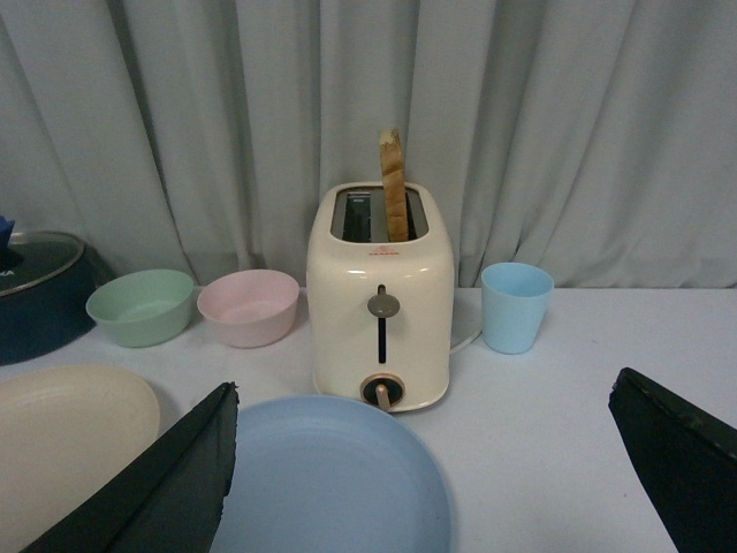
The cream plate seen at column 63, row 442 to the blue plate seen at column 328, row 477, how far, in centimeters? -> 24.2
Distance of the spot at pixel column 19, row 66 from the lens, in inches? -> 18.7
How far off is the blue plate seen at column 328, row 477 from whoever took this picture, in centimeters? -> 37.0
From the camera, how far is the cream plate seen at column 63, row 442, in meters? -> 0.404
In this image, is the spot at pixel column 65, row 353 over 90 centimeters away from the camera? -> No.
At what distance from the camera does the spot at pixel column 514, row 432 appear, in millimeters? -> 419
